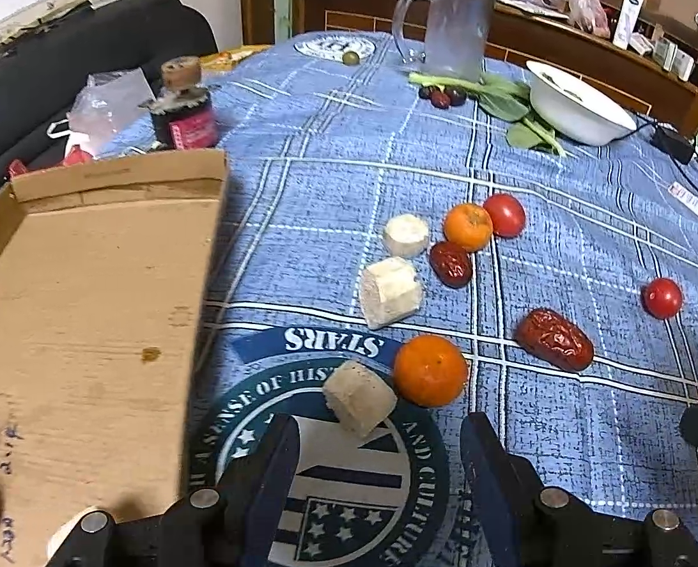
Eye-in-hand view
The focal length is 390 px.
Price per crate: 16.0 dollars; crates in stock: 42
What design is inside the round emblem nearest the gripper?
Stars and stripes
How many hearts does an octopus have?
An octopus has three hearts.
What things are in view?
Orange fruits, small red fruits, wrinkled red dates, pale chunks, leafy greens, a white bowl, a pitcher, a cardboard box
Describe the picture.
A two-fingered gripper is over a table scattered with small fruits and pale chunks, beside an open cardboard box.
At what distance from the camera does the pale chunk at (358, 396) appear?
About 15.5 cm.
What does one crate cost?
One crate costs 16.0 dollars.
